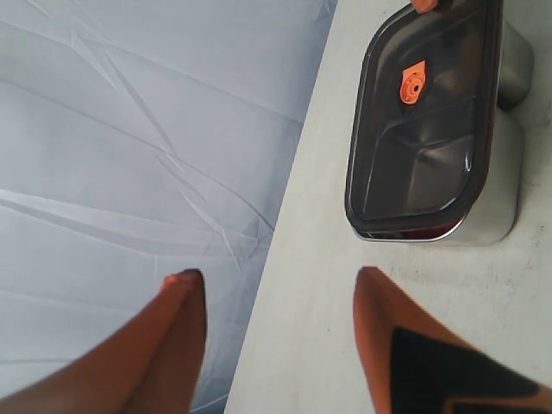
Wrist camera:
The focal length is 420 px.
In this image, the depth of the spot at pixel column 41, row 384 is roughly 0.066 m.
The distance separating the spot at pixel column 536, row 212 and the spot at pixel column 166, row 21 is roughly 0.583 m.
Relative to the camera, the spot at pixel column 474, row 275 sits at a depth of 0.350 m.
